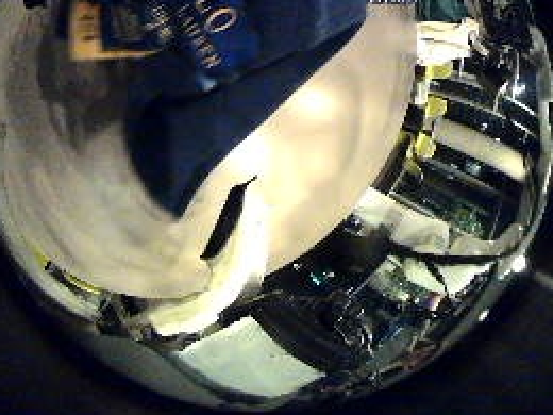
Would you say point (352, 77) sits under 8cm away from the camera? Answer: no
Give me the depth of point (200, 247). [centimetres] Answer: 17.0cm
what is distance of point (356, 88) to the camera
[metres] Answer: 0.141m
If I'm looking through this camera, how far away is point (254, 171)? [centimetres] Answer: 13.6cm
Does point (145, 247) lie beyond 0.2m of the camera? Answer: no
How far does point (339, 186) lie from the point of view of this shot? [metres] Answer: 0.252m
